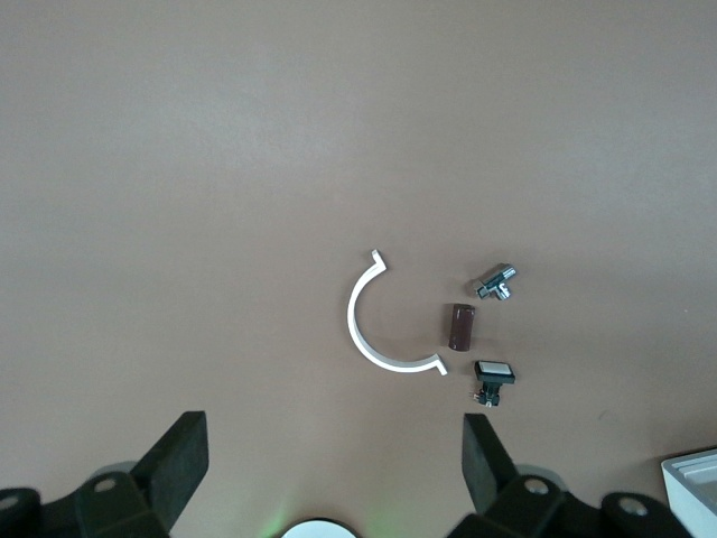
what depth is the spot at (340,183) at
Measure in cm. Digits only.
58.7
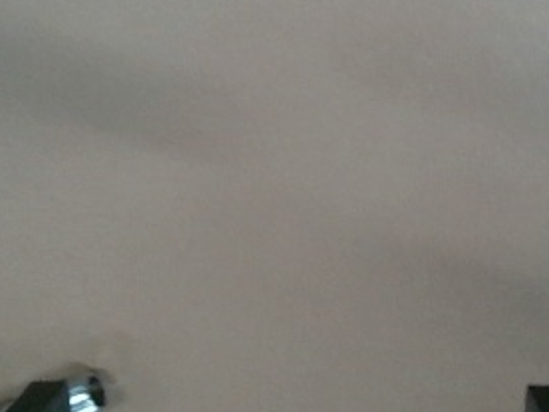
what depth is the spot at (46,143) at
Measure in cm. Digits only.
33.1
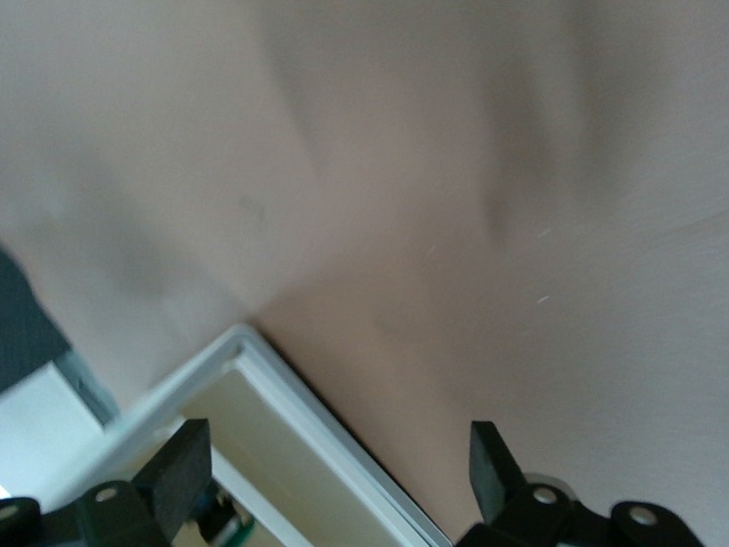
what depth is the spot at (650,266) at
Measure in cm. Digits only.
17.7
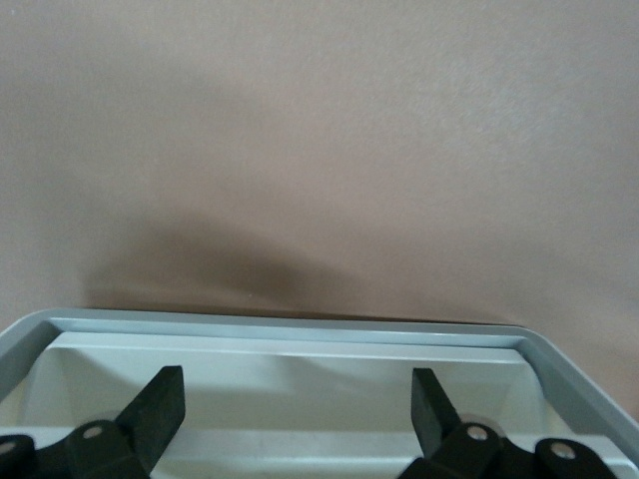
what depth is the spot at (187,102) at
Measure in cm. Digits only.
17.9
